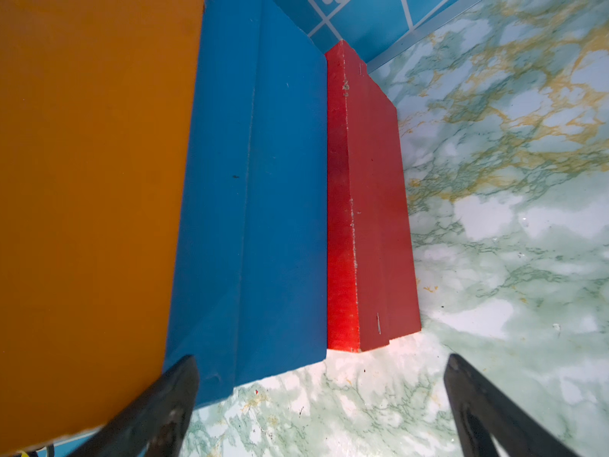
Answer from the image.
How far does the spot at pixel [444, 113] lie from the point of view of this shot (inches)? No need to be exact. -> 10 in
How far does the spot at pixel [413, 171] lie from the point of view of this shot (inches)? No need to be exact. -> 11 in
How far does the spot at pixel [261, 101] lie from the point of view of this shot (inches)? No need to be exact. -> 6 in
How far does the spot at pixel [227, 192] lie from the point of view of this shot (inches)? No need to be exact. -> 5 in
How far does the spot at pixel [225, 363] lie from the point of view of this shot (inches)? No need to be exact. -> 5 in
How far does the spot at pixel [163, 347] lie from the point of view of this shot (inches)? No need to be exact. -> 4 in
